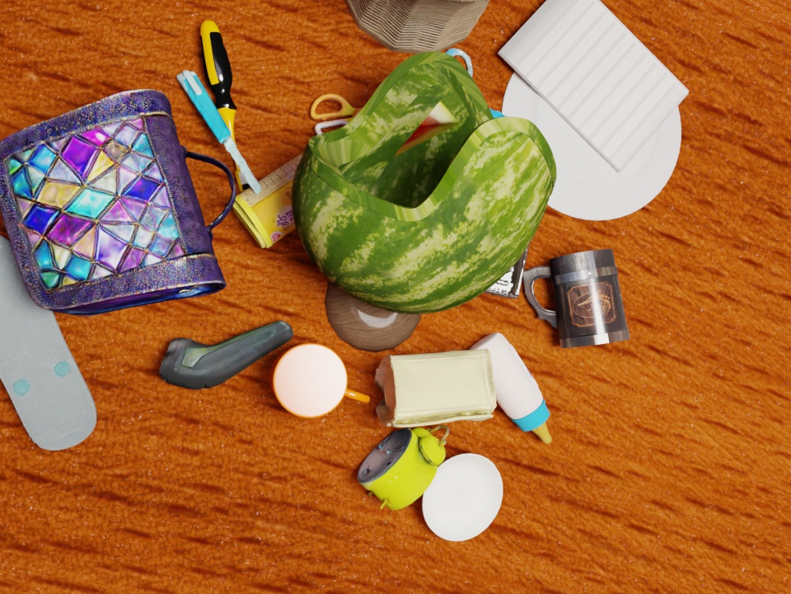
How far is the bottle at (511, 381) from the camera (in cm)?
89.1
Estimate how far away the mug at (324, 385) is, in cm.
82.9
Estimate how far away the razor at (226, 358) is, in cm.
83.8
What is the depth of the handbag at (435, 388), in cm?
84.3
